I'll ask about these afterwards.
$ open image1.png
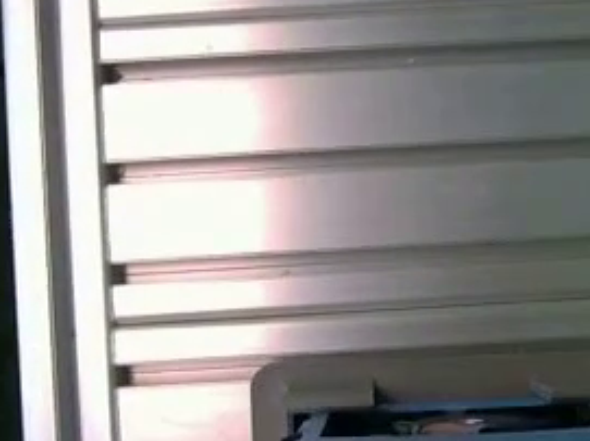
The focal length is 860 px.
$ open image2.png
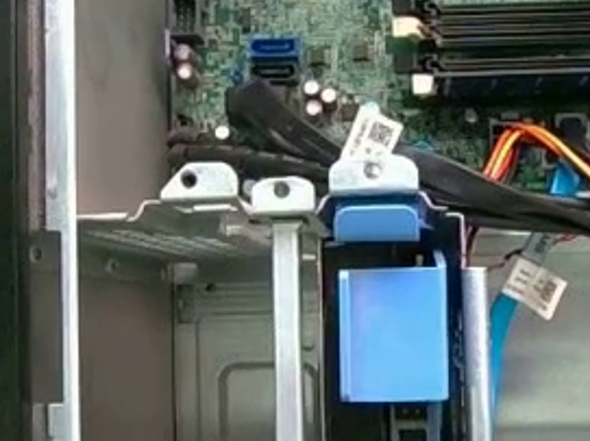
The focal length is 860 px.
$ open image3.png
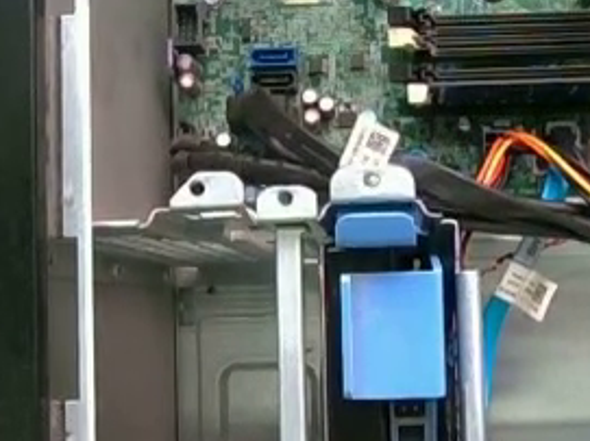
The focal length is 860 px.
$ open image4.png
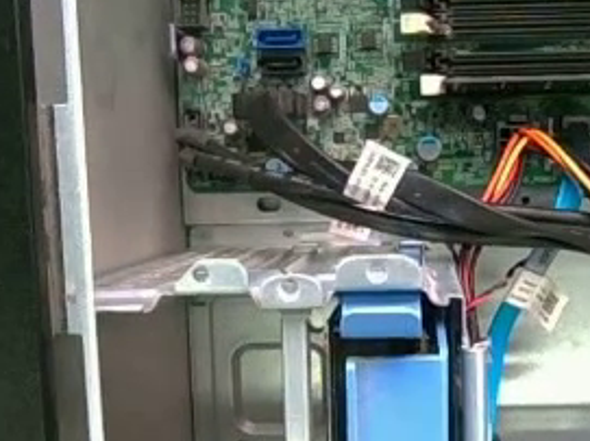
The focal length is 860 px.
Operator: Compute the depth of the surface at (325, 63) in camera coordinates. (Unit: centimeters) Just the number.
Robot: 31.2
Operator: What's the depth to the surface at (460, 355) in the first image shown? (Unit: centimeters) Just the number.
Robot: 33.1
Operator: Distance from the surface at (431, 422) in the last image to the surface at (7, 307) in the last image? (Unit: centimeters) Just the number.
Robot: 8.6
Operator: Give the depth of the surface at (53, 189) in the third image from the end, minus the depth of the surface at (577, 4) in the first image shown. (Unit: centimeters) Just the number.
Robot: -17.3
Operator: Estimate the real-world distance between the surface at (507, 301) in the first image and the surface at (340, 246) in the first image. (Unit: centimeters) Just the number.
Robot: 7.0
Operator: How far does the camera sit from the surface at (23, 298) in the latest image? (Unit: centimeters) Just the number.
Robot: 16.6
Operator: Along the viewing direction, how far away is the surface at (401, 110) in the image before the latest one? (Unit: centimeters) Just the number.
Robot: 31.9
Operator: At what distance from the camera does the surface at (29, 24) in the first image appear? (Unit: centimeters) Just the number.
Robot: 35.7
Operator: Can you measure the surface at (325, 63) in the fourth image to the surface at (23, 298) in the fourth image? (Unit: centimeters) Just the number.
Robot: 17.3
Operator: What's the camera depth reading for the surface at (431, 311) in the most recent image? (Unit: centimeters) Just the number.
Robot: 18.5
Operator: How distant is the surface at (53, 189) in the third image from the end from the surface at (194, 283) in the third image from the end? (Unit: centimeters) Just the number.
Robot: 16.3
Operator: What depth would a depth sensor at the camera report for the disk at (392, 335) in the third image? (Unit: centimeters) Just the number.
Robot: 17.4
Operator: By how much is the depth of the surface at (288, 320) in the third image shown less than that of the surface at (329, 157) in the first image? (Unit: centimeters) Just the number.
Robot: 16.3
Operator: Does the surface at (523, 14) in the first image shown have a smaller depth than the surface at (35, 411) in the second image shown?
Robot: no
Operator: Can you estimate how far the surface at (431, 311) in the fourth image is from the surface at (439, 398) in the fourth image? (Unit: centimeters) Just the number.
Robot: 2.0
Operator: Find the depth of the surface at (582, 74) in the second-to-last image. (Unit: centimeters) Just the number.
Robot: 30.6
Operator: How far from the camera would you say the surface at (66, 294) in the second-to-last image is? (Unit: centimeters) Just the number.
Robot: 17.1
